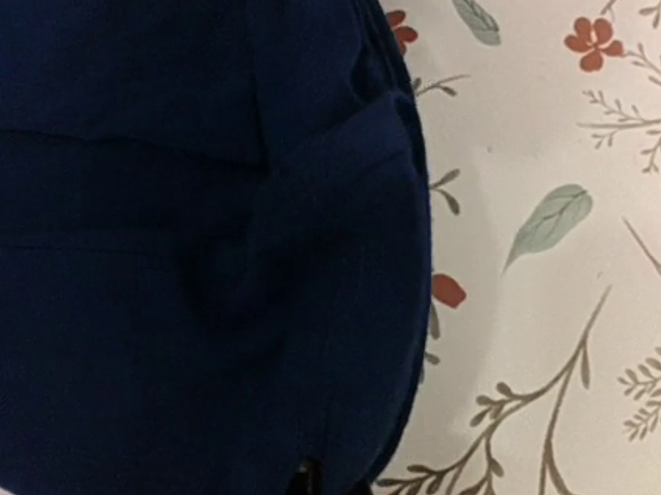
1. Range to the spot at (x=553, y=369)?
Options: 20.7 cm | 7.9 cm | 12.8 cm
12.8 cm
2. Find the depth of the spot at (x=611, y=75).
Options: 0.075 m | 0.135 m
0.135 m
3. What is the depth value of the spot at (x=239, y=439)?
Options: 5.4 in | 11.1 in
5.4 in
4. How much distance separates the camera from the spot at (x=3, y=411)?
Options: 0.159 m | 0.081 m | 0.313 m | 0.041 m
0.159 m
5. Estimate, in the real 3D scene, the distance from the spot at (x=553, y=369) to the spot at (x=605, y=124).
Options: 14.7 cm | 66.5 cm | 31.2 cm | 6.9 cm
6.9 cm
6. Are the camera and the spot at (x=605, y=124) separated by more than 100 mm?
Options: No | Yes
Yes
